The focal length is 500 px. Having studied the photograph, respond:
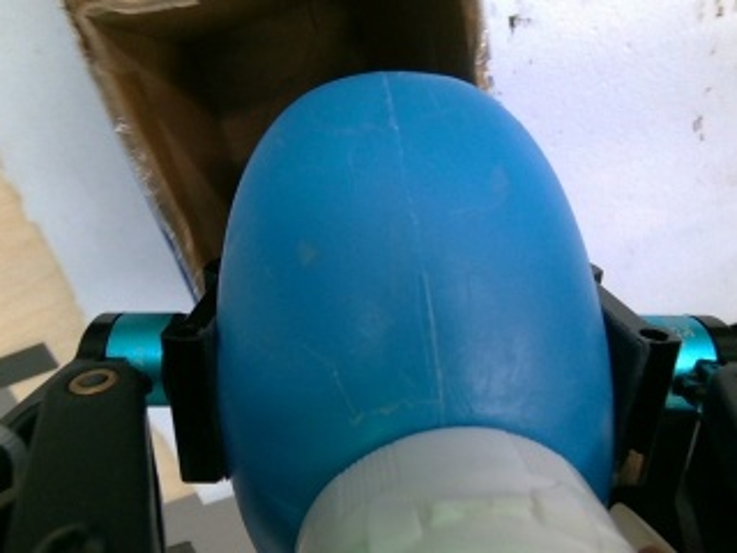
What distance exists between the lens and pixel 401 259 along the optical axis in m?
0.071

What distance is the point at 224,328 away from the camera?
80 millimetres

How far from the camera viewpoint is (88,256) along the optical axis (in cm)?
29.9

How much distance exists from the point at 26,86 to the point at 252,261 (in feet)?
0.884

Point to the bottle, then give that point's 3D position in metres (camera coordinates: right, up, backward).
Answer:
(406,286), at (0.005, -0.001, -0.070)

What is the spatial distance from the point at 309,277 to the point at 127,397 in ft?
0.097

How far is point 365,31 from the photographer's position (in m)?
0.275

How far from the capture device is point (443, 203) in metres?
0.074

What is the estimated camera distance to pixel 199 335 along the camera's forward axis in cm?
7.9

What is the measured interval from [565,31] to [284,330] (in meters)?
0.300

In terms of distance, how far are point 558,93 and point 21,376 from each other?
15.42 inches

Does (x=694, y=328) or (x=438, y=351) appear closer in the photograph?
(x=438, y=351)

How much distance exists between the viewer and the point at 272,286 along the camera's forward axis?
74mm

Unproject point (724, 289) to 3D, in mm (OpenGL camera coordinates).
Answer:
(264, -9, -378)

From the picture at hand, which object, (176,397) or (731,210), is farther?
(731,210)

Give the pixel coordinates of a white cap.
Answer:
(464, 498)

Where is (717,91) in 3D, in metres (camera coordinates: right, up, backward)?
(0.222, 0.118, -0.323)

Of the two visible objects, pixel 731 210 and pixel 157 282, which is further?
pixel 731 210

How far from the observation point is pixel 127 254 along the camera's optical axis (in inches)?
11.89

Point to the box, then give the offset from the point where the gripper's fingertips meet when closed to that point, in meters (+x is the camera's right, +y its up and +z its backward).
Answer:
(213, 79), offset (-0.092, 0.111, -0.160)
